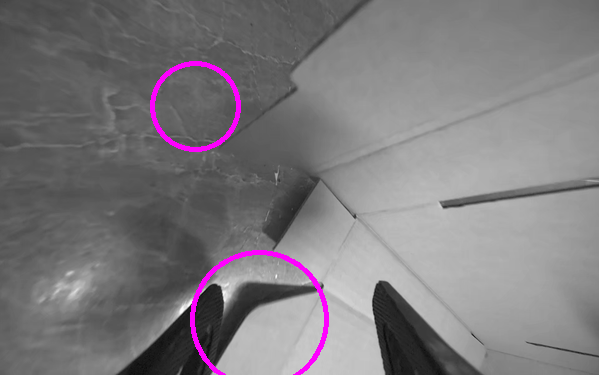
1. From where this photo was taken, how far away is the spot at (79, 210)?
approximately 7.8 cm
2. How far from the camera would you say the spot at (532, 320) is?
approximately 18.2 cm
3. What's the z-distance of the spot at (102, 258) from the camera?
approximately 8.3 cm
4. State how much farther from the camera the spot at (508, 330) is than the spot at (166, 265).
approximately 12.6 cm
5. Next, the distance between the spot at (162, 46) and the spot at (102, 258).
approximately 8.2 cm
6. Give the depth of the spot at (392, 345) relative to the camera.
approximately 7.3 cm
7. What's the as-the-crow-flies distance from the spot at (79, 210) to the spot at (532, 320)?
approximately 31.9 cm
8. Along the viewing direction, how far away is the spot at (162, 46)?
approximately 8.5 cm
